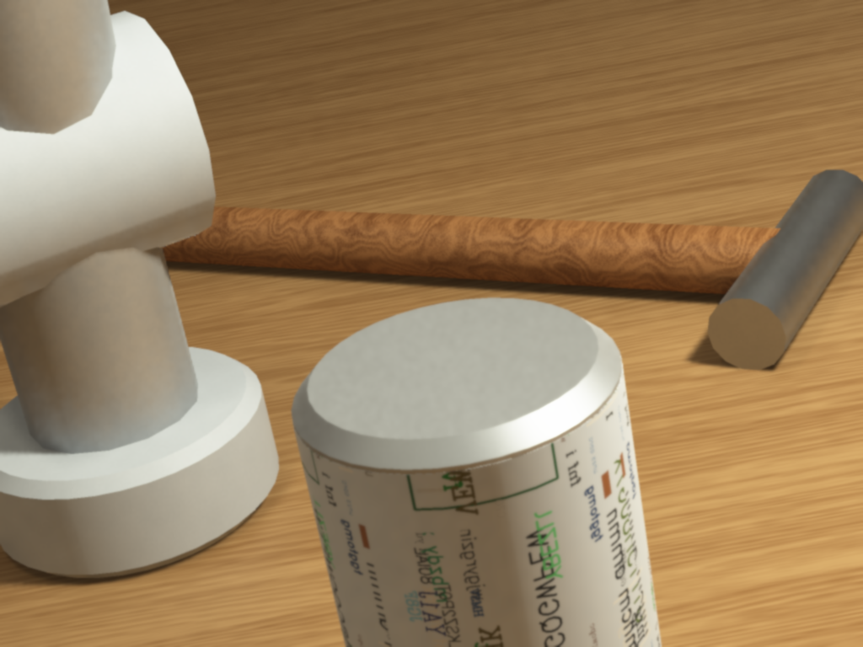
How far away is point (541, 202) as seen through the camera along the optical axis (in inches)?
28.61

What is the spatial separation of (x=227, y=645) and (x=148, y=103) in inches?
6.09

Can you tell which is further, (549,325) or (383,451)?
(549,325)

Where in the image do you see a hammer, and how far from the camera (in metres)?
[576, 255], 0.626 metres

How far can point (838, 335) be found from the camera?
573 mm

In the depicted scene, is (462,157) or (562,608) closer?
(562,608)

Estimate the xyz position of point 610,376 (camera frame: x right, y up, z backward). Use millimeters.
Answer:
(34, -10, -322)

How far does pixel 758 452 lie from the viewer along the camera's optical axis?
1.689 ft

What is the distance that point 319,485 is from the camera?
32.4 cm

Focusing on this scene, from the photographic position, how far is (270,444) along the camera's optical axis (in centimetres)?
54.1

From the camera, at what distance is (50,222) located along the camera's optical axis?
472 mm

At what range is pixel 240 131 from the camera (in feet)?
2.917

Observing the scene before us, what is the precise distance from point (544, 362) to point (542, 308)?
2.4cm

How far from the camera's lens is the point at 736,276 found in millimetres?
598

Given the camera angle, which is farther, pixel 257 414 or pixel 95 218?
pixel 257 414

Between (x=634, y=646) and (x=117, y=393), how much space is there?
0.221 metres

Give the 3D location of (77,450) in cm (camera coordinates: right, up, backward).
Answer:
(-10.8, -3.9, -51.4)

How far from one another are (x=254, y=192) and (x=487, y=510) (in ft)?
1.673
